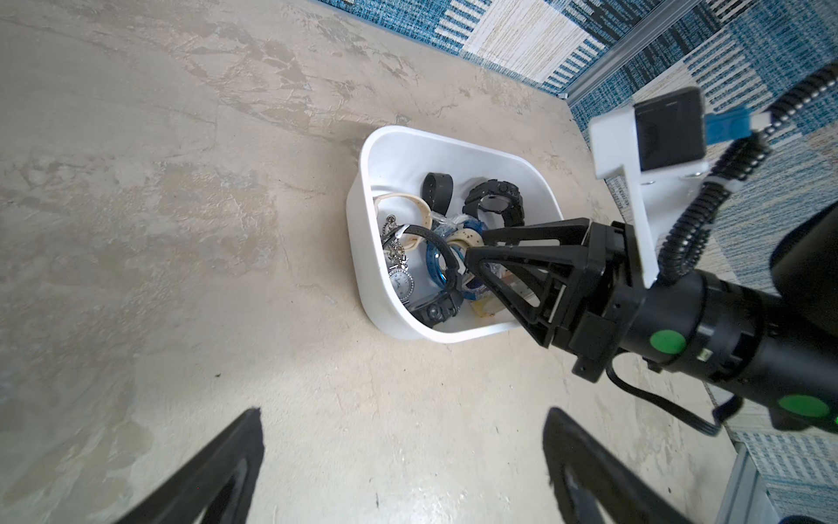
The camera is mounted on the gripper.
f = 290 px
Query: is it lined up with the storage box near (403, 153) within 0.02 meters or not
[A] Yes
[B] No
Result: [B]
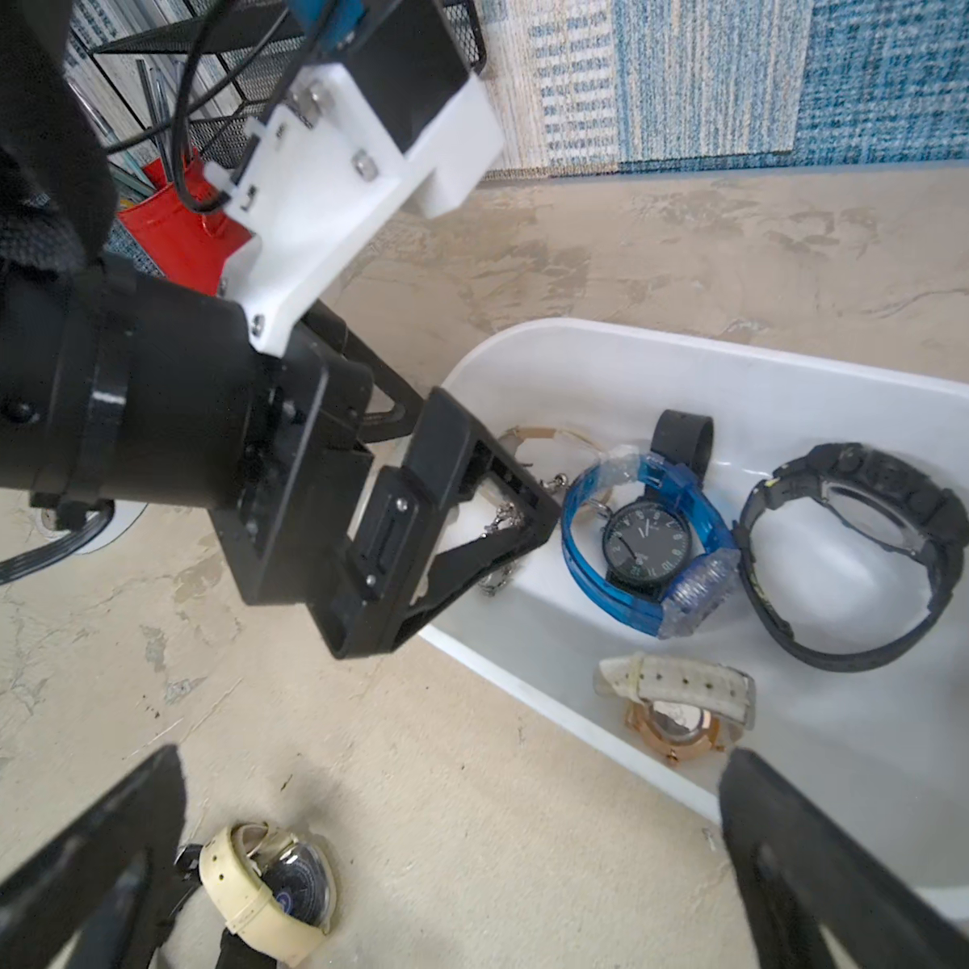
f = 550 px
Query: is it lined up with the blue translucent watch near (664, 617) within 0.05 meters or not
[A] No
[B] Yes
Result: [A]
